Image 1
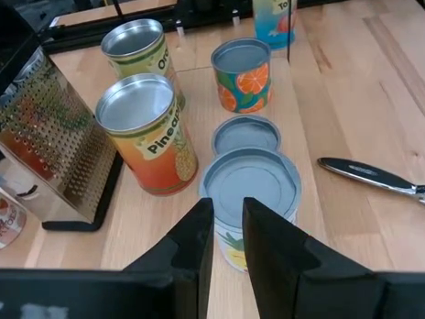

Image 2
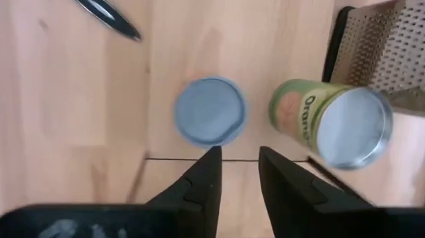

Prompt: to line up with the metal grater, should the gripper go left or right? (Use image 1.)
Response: left

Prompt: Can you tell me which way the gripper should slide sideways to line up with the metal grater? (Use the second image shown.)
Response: right

